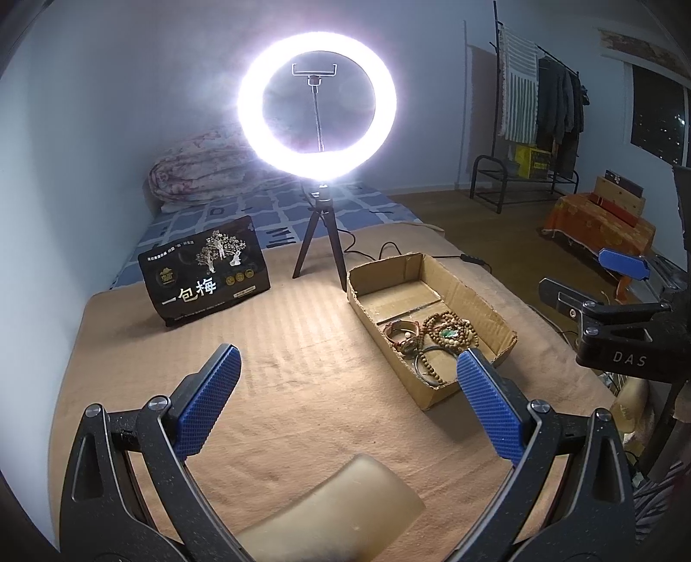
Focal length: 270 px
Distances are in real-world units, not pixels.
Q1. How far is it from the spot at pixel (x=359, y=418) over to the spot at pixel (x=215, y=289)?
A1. About 0.334 m, straight-line.

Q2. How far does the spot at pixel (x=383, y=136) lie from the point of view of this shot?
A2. Approximately 0.412 m.

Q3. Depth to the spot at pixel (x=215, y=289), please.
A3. Estimated at 0.449 m.

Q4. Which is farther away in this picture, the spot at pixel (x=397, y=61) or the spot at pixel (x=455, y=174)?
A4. It would be the spot at pixel (x=455, y=174).

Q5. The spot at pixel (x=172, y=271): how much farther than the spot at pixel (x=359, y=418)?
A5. That's about 0.105 m.

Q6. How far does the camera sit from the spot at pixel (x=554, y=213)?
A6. Roughly 1.265 m from the viewpoint.

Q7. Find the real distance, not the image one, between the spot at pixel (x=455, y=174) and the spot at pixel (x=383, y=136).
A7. I'd say 1.964 m.

